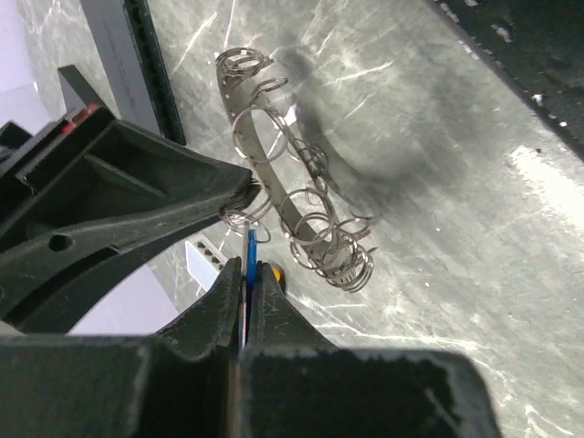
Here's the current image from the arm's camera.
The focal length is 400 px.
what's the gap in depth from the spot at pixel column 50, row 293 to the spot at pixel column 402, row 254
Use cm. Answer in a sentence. The front-to-back separation from the spot at pixel column 50, row 293 back to the spot at pixel column 402, row 254 is 10.3 cm.
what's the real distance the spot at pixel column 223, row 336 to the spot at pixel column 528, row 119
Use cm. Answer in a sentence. The 3D distance between the spot at pixel column 223, row 336 and the spot at pixel column 528, row 119 comes to 16.7 cm.
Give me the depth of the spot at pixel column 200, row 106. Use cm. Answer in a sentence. In this image, the depth of the spot at pixel column 200, row 106 is roughly 36.8 cm.
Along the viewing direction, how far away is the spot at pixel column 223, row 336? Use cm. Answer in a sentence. Measured from the camera, the spot at pixel column 223, row 336 is 7.7 cm away.
